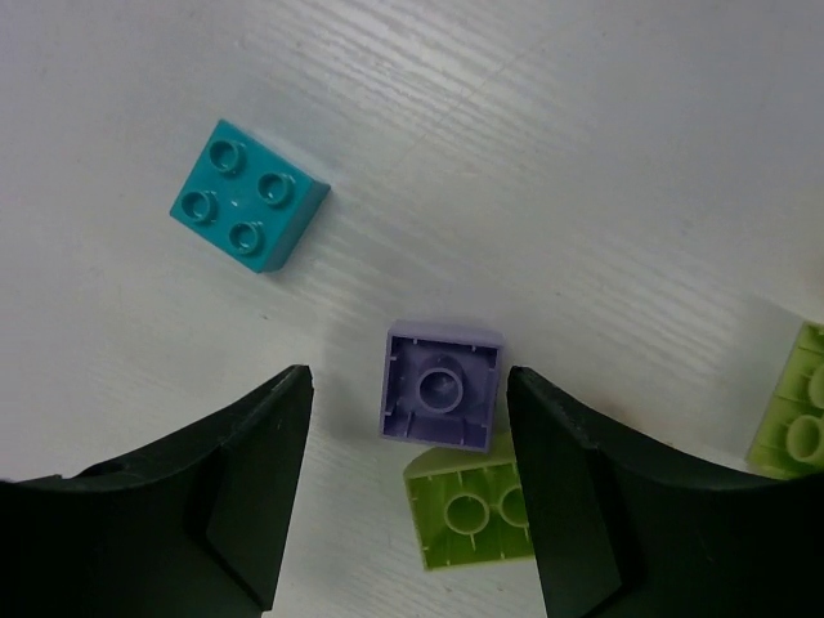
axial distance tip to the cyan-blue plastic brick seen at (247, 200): 0.032 metres
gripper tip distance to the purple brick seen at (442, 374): 0.013 metres
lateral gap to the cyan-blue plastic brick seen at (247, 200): Left: 0.045 metres
